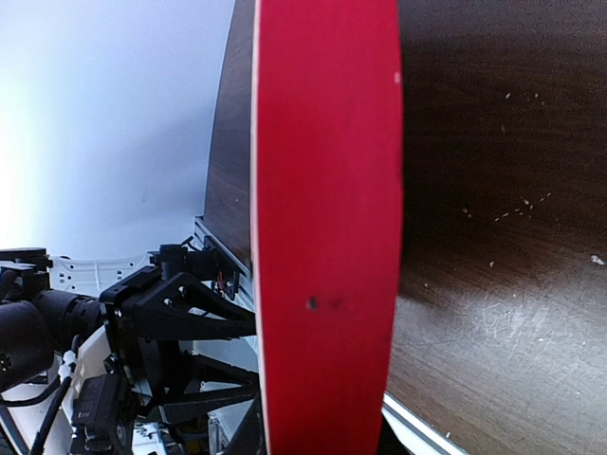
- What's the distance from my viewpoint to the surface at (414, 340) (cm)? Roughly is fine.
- It's 25 centimetres away.
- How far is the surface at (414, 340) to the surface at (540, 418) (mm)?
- My estimate is 126 millimetres.
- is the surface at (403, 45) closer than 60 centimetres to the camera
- yes
